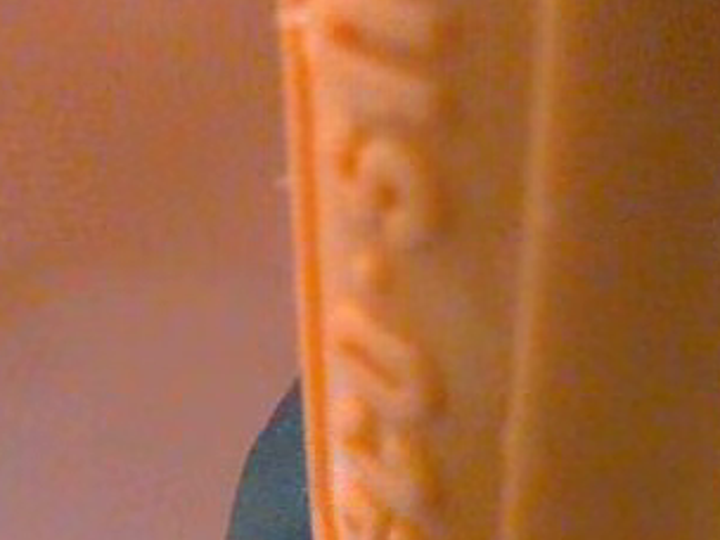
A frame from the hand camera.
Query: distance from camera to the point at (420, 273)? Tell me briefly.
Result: In this image, the depth of the point at (420, 273) is roughly 0.06 meters.
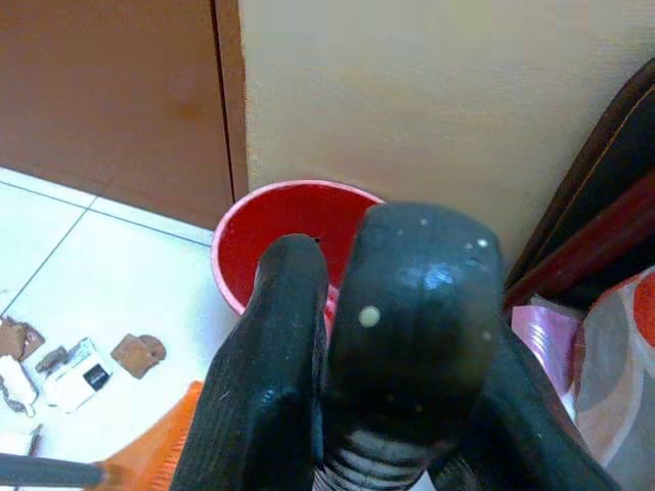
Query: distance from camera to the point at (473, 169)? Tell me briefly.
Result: In this image, the depth of the point at (473, 169) is roughly 0.53 meters.
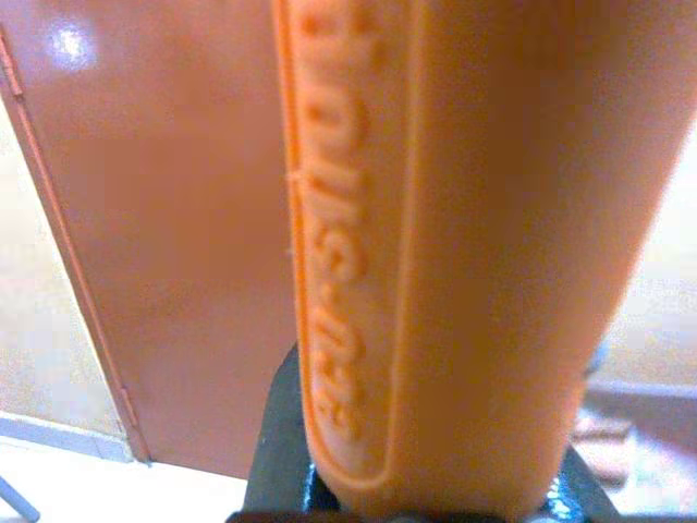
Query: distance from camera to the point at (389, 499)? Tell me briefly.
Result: In this image, the depth of the point at (389, 499) is roughly 0.06 meters.
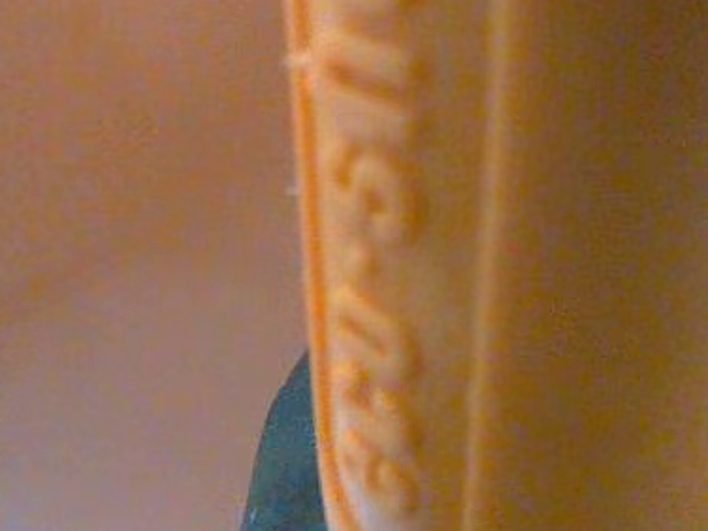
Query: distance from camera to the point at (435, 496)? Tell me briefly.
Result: In this image, the depth of the point at (435, 496) is roughly 0.06 meters.
